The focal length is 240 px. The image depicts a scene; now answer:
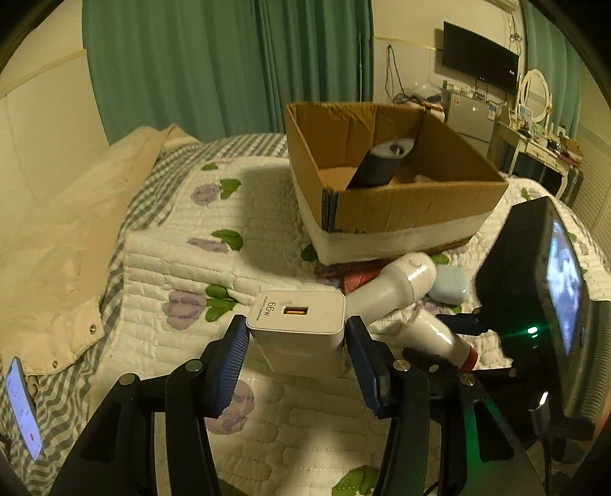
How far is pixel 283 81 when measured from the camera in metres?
1.623

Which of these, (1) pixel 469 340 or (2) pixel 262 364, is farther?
(1) pixel 469 340

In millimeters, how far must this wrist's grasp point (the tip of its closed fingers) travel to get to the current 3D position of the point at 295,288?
87

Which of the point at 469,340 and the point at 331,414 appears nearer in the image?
the point at 331,414

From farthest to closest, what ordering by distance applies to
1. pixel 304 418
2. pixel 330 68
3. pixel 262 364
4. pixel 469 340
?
pixel 330 68 → pixel 469 340 → pixel 262 364 → pixel 304 418

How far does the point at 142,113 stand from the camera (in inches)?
28.20

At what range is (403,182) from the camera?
1.050ft

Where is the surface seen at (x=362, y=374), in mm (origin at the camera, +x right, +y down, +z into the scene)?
(25, 44, 80)

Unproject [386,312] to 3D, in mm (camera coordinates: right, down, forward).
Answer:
(77, 44, 188)

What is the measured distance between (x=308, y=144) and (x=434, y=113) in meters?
1.503

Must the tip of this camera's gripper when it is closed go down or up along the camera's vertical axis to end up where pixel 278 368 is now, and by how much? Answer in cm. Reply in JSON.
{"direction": "down", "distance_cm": 3.3}

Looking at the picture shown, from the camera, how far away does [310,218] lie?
20.5 centimetres

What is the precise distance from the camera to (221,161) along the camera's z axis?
0.356m

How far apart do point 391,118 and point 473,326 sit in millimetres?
294

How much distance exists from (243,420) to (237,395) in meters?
0.019

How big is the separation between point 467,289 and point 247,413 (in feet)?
0.785

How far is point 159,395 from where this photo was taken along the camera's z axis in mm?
61

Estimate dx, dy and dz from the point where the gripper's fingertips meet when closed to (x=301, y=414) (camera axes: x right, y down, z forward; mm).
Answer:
(3, 70, 6)

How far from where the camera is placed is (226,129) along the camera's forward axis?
4.350ft

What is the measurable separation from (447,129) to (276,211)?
26.8 centimetres

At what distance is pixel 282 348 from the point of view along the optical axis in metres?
0.114

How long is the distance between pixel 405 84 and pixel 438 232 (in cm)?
196.5

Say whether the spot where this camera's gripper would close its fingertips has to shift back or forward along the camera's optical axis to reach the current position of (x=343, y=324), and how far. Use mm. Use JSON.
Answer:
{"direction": "back", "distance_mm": 28}

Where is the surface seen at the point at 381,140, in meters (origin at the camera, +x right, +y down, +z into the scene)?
(0.129, -0.184, 0.309)

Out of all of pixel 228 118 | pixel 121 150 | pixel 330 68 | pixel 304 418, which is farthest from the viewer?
pixel 330 68

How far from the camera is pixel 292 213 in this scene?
0.292 meters

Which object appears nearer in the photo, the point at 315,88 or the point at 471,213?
the point at 471,213
